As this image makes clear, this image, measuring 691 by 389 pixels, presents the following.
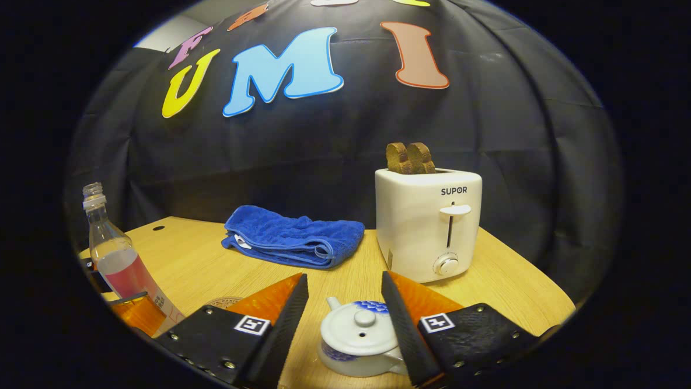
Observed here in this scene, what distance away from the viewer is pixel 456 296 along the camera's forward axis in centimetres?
17.0

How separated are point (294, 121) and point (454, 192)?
14.99 inches

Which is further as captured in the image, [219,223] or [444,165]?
[219,223]

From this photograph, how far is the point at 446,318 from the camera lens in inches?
2.38

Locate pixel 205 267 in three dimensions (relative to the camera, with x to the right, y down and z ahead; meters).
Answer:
(-0.249, 0.148, 0.237)

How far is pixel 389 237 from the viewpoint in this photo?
0.806 ft

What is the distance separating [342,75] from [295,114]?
16.4 centimetres

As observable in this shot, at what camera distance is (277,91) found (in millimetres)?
381

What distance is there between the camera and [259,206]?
0.46 m

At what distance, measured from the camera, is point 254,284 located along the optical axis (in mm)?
215

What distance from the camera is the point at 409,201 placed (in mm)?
191

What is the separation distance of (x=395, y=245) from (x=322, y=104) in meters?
0.37

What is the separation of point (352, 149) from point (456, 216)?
11.66 inches

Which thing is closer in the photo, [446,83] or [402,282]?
[402,282]

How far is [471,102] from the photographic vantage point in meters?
0.37

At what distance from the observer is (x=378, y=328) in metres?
0.08

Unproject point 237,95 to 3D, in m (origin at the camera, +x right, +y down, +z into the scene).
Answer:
(-0.298, -0.313, 0.385)

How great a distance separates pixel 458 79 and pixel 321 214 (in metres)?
0.58

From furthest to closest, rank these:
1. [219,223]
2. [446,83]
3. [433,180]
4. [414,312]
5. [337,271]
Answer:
[219,223] → [446,83] → [337,271] → [433,180] → [414,312]

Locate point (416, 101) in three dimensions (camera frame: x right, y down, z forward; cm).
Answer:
(17.7, -26.2, 38.5)

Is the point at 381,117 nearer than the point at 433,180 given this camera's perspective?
No

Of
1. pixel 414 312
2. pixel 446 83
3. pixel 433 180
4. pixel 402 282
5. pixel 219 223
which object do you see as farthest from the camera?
pixel 219 223

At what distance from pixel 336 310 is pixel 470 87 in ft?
2.07
